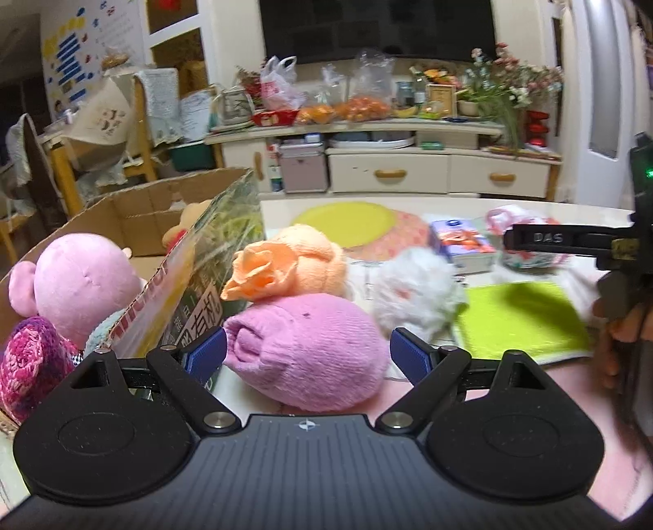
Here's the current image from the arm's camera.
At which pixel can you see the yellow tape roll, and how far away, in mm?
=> can't see any yellow tape roll
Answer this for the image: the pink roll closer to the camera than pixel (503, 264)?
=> yes
